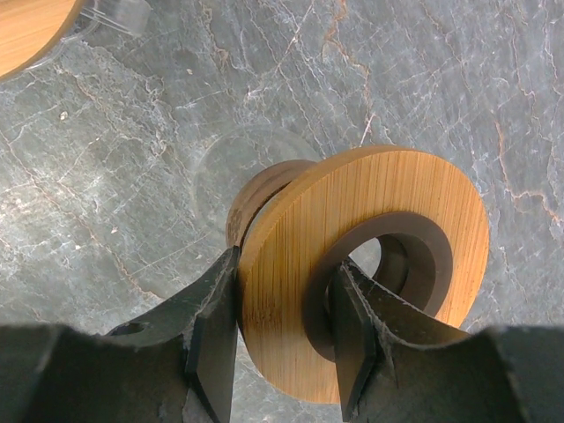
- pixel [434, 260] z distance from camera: 13.8 centimeters
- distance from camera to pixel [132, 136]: 22.9 centimeters
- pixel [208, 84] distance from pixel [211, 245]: 10.7 centimeters
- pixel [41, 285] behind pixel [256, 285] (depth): 12.5 centimeters
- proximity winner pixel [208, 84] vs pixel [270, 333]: pixel [270, 333]
